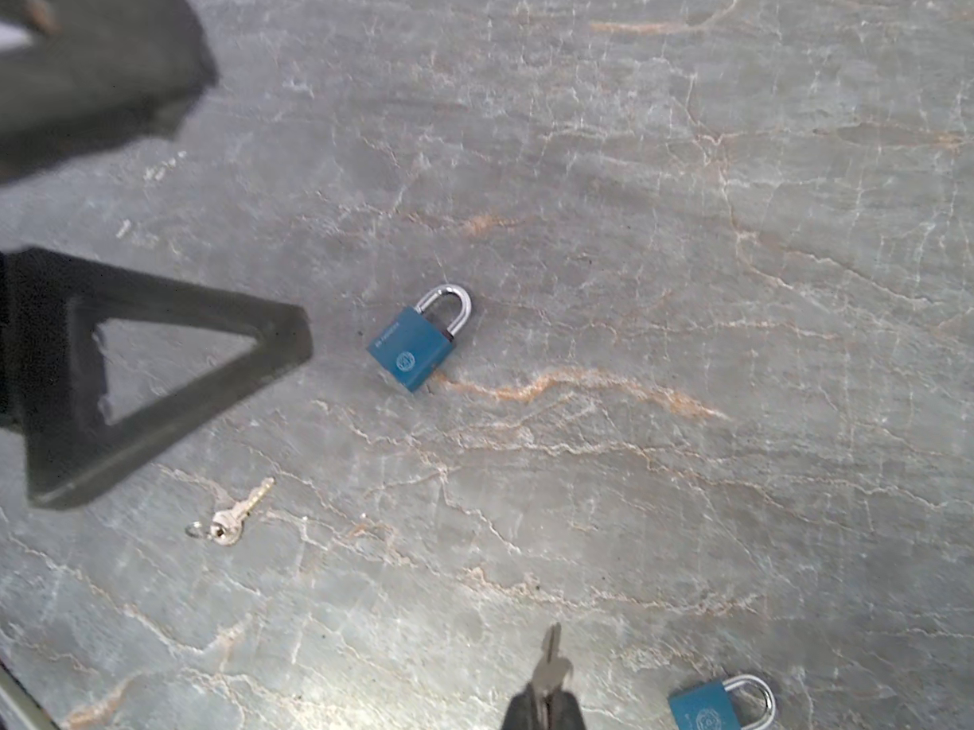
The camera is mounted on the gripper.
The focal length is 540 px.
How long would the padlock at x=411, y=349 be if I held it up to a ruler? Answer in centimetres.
6.2 centimetres.
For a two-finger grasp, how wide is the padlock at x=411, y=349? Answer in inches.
1.4 inches.
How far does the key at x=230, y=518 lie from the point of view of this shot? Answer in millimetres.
297 millimetres.
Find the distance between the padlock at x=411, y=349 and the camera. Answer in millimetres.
299 millimetres.
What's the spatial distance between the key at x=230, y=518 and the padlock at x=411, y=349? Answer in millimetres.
134 millimetres.
